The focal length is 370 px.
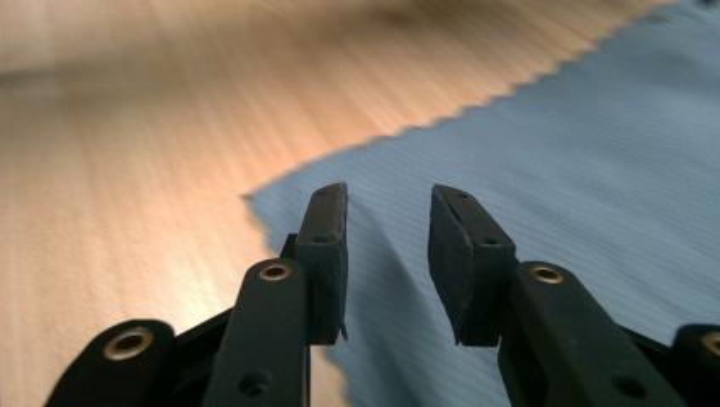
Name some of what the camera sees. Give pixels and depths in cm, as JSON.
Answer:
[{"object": "cloth", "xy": [576, 153], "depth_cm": 14.6}]

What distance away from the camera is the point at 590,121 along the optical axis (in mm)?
154

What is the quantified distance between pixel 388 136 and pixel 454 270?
84 mm

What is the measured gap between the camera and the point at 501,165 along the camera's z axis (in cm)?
14.5

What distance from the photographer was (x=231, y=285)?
124mm

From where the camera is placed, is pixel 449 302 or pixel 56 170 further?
pixel 56 170

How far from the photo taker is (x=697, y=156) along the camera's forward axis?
14.3 cm

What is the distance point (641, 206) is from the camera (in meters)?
0.133

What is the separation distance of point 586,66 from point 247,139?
0.158 m

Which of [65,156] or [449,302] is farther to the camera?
[65,156]

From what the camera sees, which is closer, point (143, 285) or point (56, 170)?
point (143, 285)

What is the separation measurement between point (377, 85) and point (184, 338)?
0.449ft

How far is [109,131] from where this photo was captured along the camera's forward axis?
16.0 cm

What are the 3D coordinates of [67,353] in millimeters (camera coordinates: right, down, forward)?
(-92, 47, 115)

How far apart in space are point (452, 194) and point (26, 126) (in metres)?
0.189

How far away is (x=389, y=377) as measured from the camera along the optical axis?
109 millimetres

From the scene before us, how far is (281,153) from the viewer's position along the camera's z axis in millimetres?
151

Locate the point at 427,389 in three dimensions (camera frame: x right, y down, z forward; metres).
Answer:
(0.020, 0.054, 0.107)
